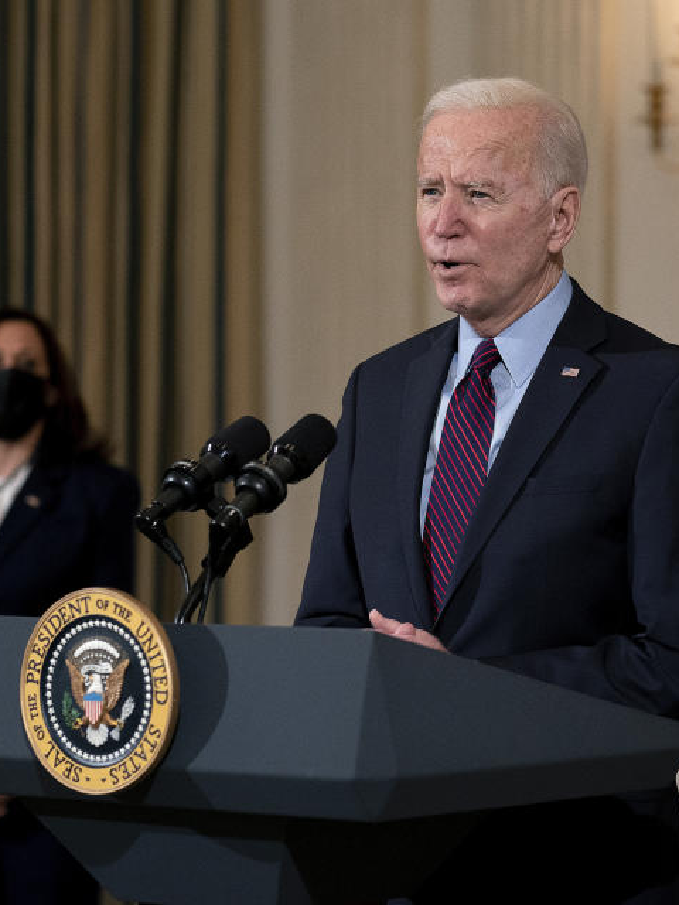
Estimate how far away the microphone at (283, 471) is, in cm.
622.9
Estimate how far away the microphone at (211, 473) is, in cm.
620.4
